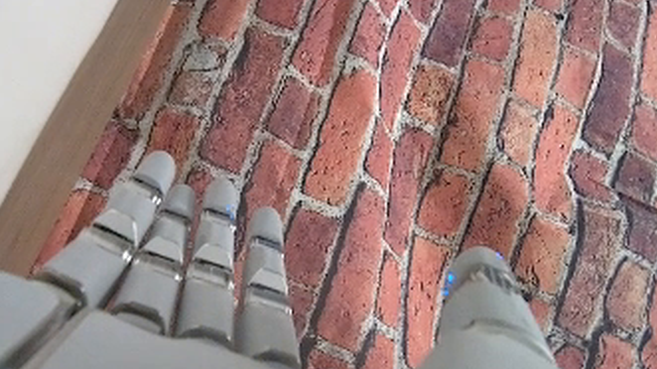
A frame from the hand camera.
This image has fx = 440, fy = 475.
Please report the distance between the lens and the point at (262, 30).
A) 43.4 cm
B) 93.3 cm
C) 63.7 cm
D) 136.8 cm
C) 63.7 cm

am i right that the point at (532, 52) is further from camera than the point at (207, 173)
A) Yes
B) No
A) Yes

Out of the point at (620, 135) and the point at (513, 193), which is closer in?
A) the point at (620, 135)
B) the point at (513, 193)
B) the point at (513, 193)

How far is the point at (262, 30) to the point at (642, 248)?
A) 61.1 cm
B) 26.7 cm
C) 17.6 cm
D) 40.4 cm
A) 61.1 cm

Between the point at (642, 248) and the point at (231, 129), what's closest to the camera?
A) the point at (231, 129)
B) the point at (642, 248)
A) the point at (231, 129)

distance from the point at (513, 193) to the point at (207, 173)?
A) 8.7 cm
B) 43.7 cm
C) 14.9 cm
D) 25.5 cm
B) 43.7 cm

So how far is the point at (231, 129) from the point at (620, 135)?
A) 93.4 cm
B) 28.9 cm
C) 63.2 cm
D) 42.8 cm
C) 63.2 cm

